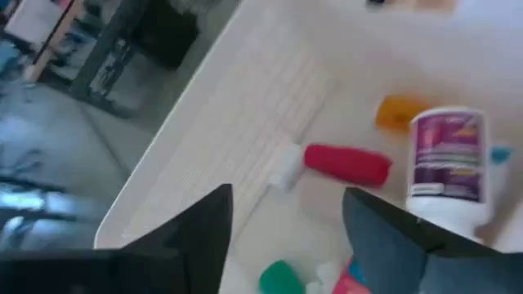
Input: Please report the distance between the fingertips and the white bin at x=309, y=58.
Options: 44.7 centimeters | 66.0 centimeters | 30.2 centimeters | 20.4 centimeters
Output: 30.2 centimeters
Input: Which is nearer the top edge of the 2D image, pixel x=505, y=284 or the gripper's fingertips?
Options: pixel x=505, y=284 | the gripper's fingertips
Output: the gripper's fingertips
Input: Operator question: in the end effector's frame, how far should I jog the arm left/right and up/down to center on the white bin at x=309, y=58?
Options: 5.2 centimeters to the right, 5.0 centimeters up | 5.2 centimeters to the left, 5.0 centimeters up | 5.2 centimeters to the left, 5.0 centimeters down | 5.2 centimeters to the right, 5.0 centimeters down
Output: 5.2 centimeters to the right, 5.0 centimeters up
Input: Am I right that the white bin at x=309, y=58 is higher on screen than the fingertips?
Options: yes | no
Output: yes
